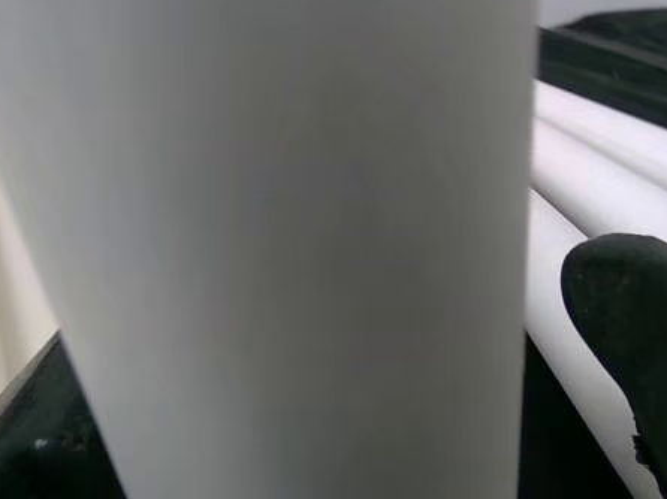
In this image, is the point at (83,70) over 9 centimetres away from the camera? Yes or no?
No.

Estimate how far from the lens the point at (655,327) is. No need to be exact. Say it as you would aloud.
Seven centimetres.

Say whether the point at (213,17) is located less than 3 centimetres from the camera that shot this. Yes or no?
No.

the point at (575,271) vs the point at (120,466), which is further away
The point at (575,271).

